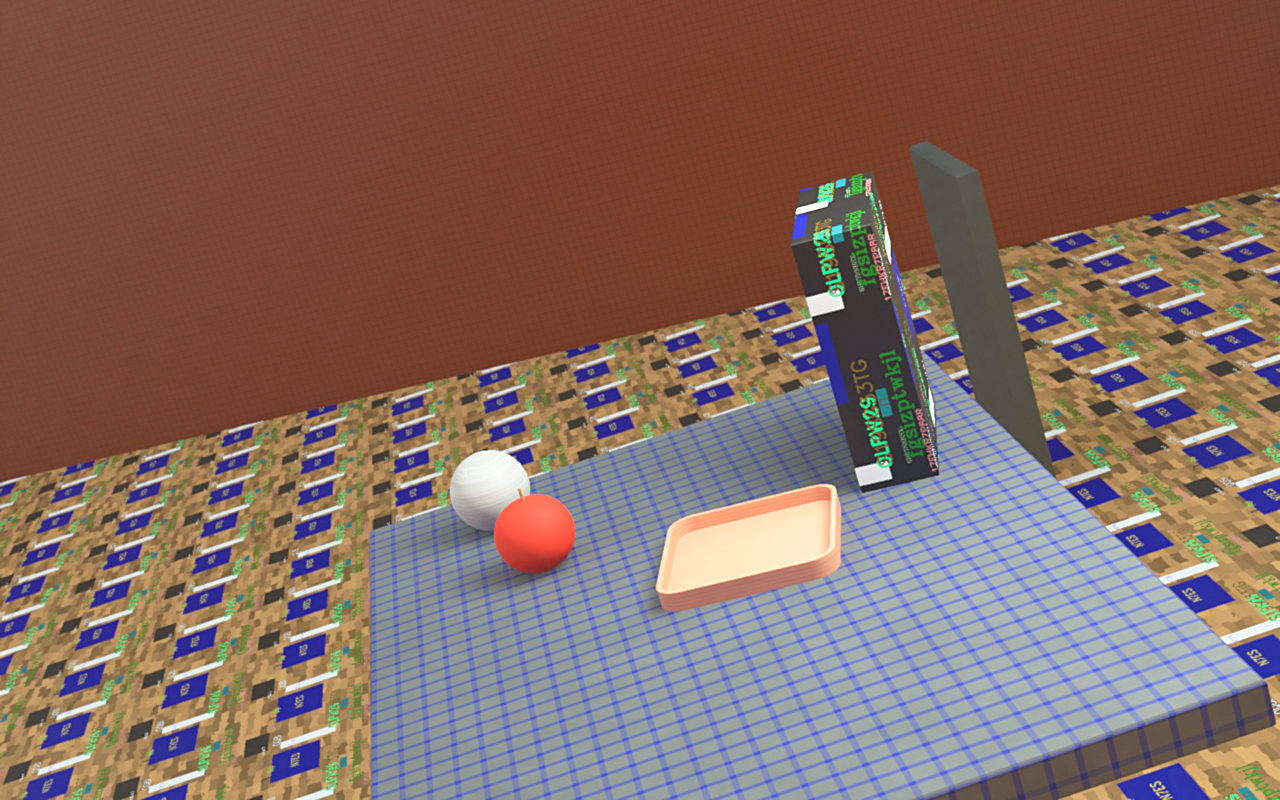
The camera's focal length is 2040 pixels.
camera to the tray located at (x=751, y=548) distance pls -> 4.9 feet
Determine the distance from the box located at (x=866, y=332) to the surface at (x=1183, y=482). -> 5.2 feet
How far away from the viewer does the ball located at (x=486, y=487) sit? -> 5.5 feet
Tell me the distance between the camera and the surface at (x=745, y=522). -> 5.1 feet
